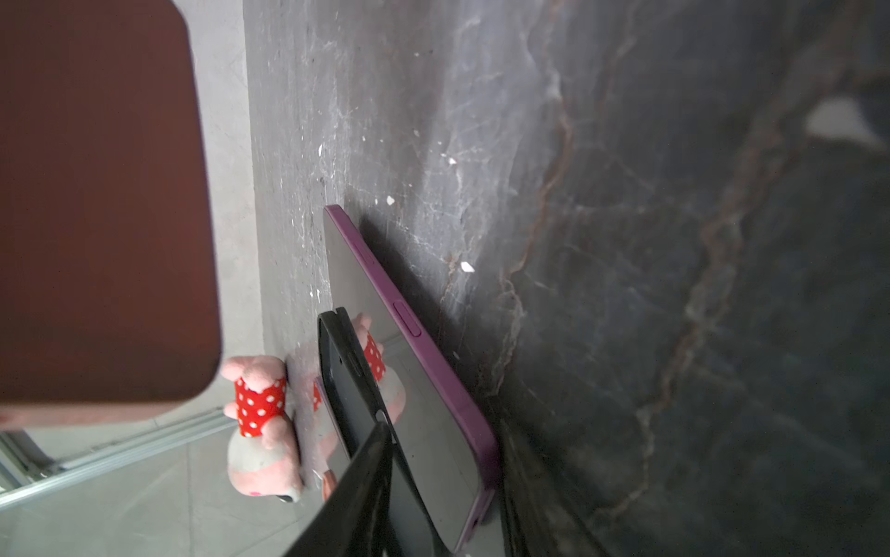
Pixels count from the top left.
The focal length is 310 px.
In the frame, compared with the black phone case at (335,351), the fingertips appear lower.
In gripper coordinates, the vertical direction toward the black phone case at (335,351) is down.
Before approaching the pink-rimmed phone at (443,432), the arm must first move 0.0in left and 0.1in up.
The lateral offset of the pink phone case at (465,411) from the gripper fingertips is 0.2in right.
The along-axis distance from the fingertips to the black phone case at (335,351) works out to 3.5in.
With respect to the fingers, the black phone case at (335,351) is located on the left.
